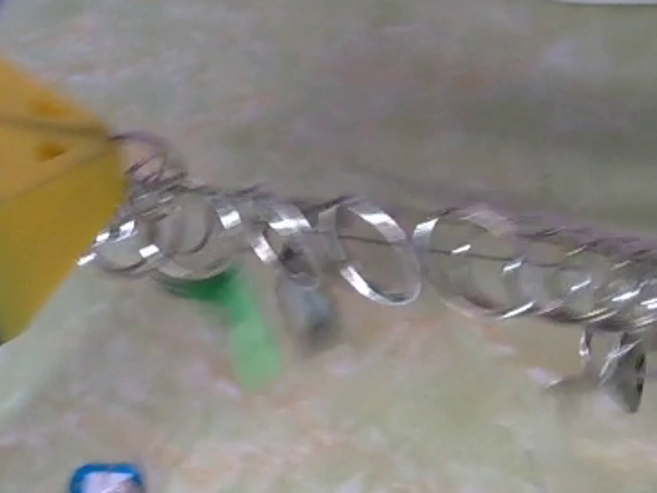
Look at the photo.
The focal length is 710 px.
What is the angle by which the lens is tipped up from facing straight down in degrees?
38 degrees

